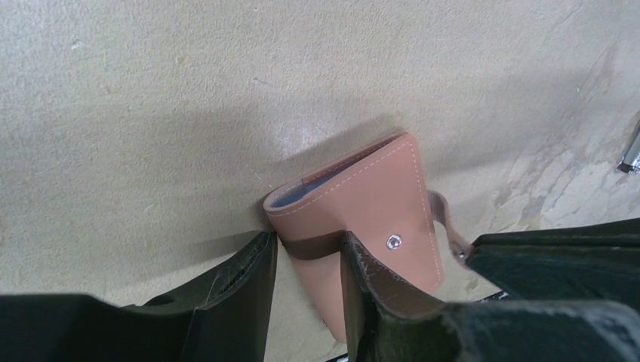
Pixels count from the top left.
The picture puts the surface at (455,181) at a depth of 19.5 cm.
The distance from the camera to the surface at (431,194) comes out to 17.5 cm.
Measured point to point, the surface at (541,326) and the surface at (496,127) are 18.4 cm apart.
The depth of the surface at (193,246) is 13.9 cm.
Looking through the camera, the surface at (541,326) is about 3.1 cm away.
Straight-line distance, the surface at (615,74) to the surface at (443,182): 15.0 cm.
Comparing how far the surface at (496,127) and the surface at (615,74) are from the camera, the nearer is the surface at (496,127).
